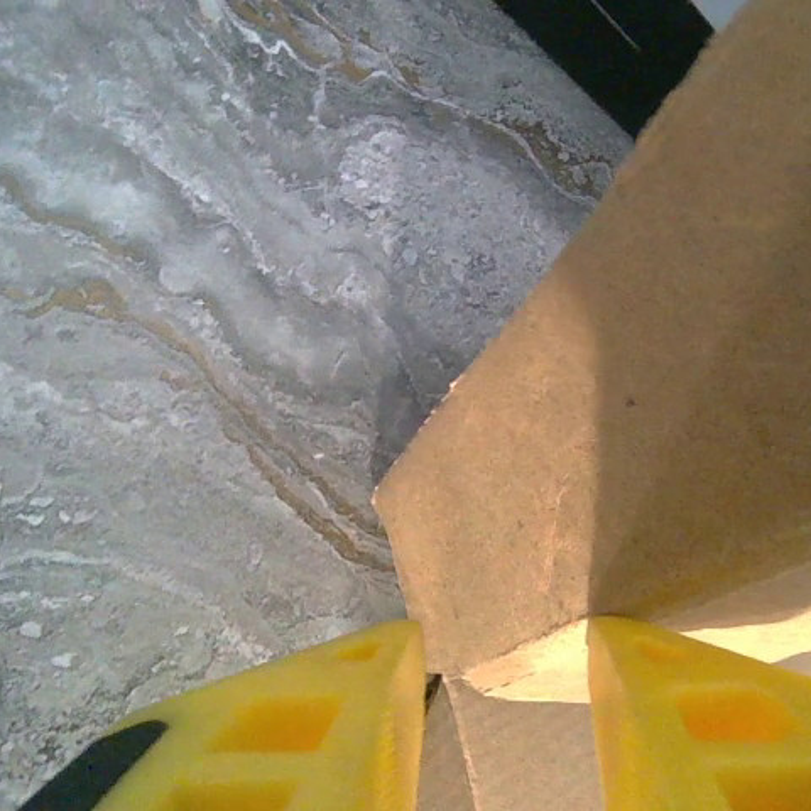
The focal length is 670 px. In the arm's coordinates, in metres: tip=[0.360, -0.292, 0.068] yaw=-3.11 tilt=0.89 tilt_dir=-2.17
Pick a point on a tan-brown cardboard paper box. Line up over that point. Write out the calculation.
Tan-brown cardboard paper box: pixel (710, 485)
Going straight down, the gripper lands at: (359, 627)
Error right in the picture ≈ 0.010 m
Error up in the picture ≈ 0.022 m
Picture right, in the arm's axes = (cos(yaw), sin(yaw)) = (cos(-3.11), sin(-3.11)) = (-1.000, -0.032)
Picture up, in the arm's axes = (-sin(yaw), cos(yaw)) = (0.032, -1.000)
Move = error right × picture right + error up × picture up = 0.010 × (-1.000, -0.032) + 0.022 × (0.032, -1.000) = (-0.009, -0.022) m
Target = tip + move = (0.360, -0.292) + (-0.009, -0.022) = (0.351, -0.314) m
Length of the move = √((-0.009)² + (-0.022)²) = 0.024 m
Lined up before the move (within 0.02 m)? 0.024 ≥ 0.02, so no
